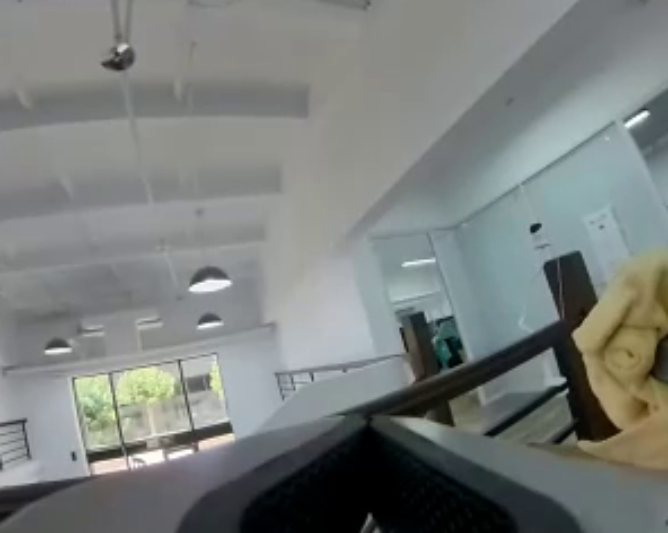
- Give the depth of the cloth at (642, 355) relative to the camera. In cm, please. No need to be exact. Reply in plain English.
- Relative to the camera, the cloth at (642, 355) sits at a depth of 14 cm.
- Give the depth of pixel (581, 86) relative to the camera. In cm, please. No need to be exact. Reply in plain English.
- Relative to the camera, pixel (581, 86) sits at a depth of 247 cm.
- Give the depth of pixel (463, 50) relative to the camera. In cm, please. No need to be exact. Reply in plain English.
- Relative to the camera, pixel (463, 50) sits at a depth of 154 cm.
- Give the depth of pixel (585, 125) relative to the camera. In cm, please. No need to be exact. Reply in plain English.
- Relative to the camera, pixel (585, 125) sits at a depth of 255 cm.
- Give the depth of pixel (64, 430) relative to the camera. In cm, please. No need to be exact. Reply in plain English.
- Relative to the camera, pixel (64, 430) sits at a depth of 516 cm.
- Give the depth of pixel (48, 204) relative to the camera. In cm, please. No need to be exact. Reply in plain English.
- Relative to the camera, pixel (48, 204) sits at a depth of 339 cm.
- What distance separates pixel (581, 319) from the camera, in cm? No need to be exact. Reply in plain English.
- From the viewpoint of this photo, pixel (581, 319) is 124 cm away.
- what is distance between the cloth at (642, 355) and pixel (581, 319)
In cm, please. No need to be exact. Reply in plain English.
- The segment joining the cloth at (642, 355) and pixel (581, 319) has a length of 143 cm.
